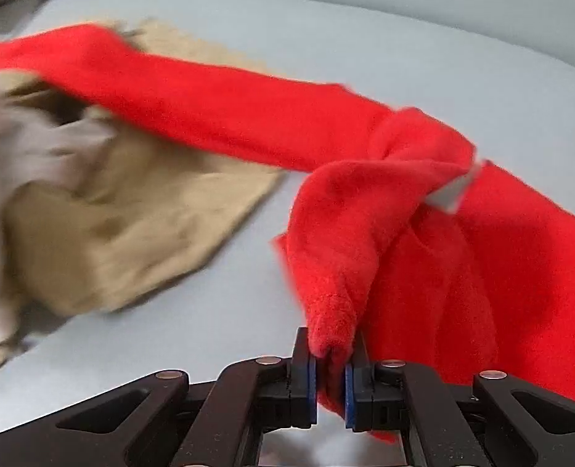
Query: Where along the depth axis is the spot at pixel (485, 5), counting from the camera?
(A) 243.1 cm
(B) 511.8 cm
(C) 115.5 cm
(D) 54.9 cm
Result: D
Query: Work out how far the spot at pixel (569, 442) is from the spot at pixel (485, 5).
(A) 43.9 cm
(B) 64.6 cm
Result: B
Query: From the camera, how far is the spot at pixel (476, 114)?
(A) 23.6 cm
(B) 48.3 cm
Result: B
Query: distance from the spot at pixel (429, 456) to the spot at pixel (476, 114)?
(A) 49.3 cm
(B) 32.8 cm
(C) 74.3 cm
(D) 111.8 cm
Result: A
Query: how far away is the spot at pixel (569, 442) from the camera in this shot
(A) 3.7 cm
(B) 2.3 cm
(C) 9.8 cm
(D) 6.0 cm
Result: D
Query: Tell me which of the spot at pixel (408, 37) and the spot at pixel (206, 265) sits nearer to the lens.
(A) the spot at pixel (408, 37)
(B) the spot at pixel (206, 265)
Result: B
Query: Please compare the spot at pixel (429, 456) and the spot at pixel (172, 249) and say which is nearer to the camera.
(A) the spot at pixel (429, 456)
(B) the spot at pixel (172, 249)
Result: A
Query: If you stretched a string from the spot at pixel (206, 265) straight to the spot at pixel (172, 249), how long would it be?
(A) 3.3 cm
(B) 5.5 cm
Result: A
